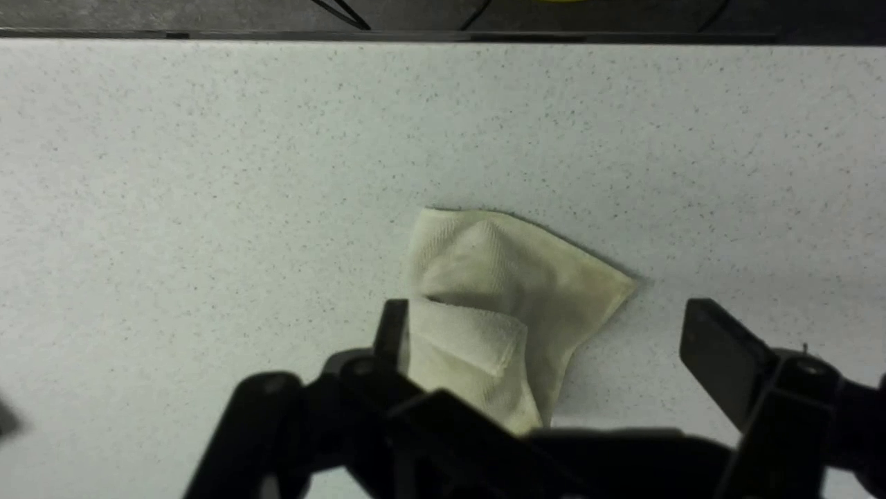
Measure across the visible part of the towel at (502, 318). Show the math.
Actual span ≈ 12.8 cm
Edge pixels: (404, 270), (572, 353)
Apparent span = √((572 - 404)² + (353 - 270)²) = 187 px
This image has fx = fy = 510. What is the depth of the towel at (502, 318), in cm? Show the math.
Depth = focal length × actual span / apparent span = 510 × 12.8 / 187 = 34.9 cm
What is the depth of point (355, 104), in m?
0.30
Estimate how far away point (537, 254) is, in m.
0.32
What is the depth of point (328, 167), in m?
0.32
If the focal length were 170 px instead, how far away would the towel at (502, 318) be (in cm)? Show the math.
Depth = focal length × actual span / apparent span = 170 × 12.8 / 187 = 11.6 cm
